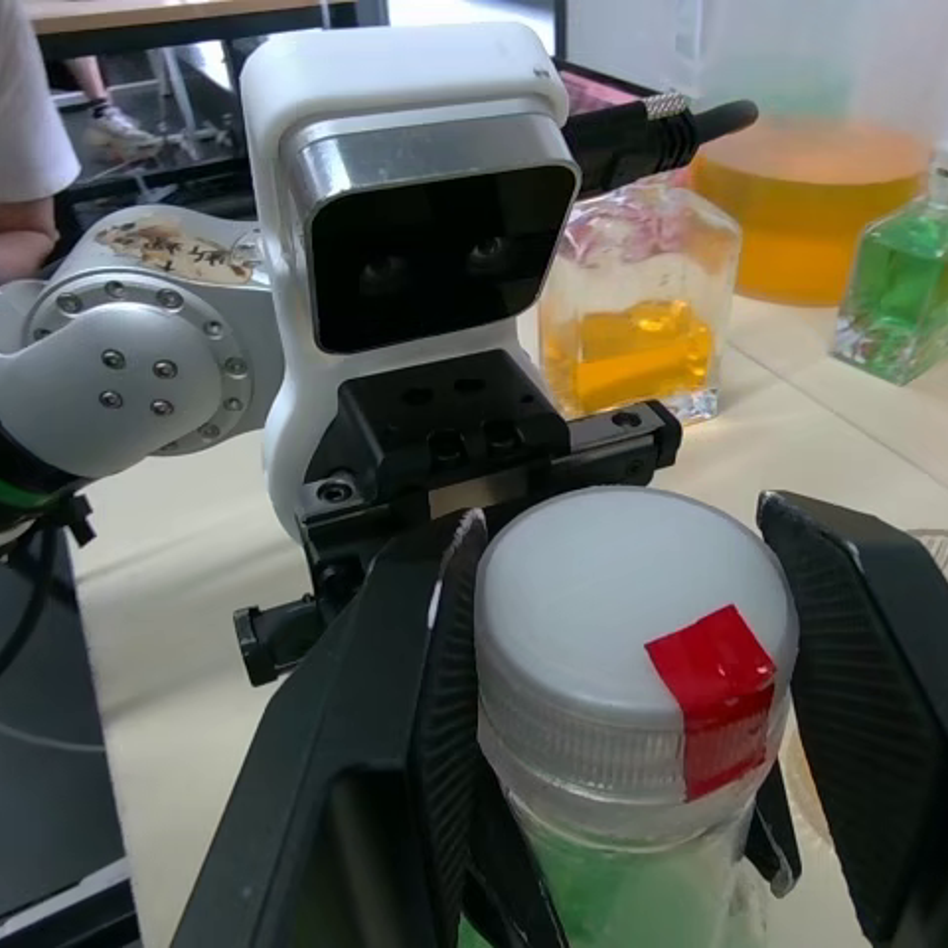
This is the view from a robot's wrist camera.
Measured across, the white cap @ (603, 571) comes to 3.2 centimetres.
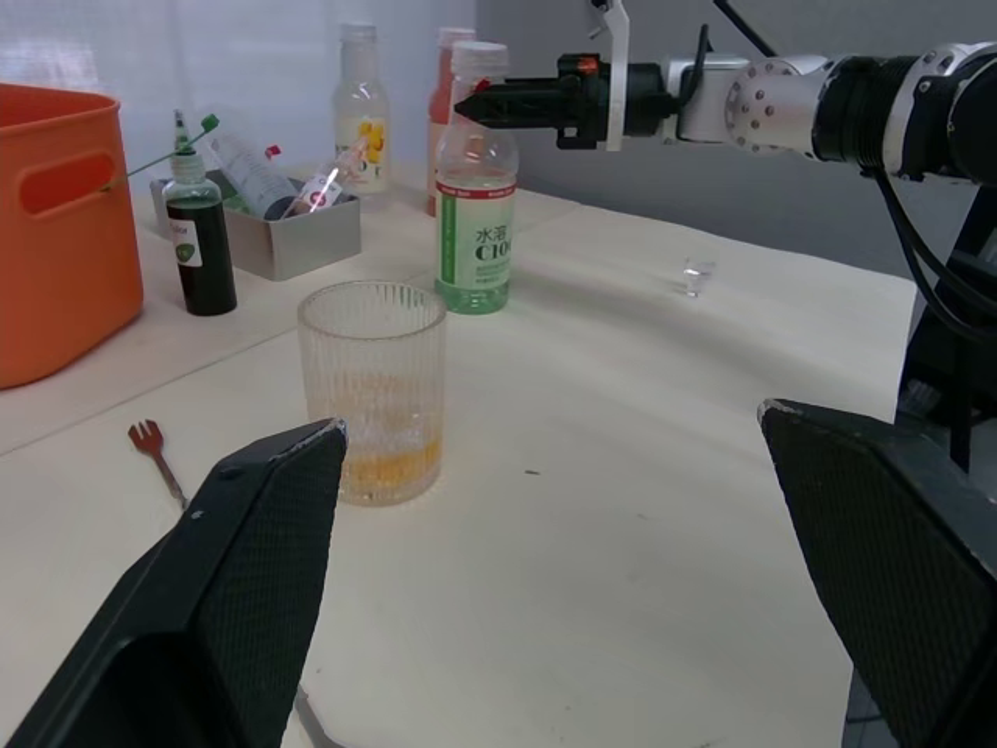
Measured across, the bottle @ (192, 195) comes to 3.5 centimetres.
